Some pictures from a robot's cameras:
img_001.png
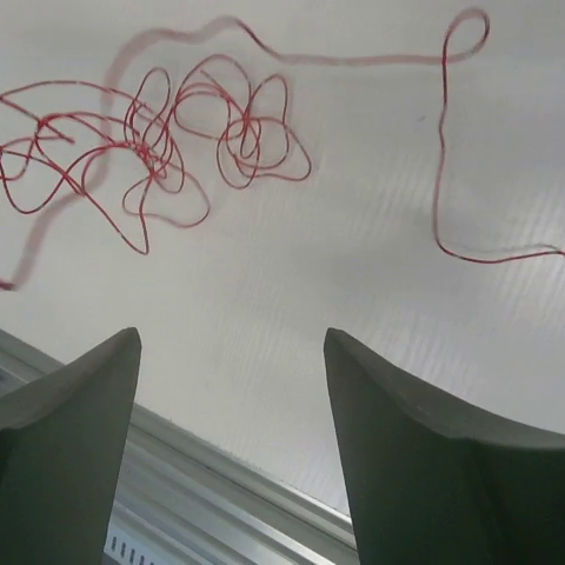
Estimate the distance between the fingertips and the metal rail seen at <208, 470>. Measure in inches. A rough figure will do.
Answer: 10
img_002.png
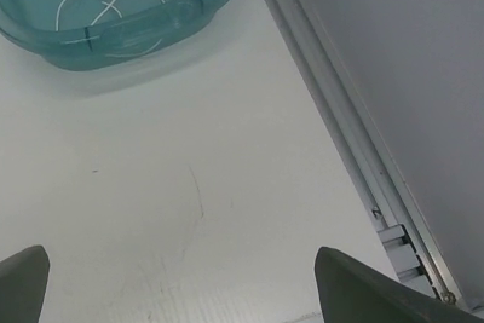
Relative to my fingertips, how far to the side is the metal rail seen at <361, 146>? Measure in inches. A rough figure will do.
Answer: right 7
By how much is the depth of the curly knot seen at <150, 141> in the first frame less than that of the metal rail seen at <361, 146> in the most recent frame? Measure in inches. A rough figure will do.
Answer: 5
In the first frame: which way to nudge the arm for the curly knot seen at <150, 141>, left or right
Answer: left
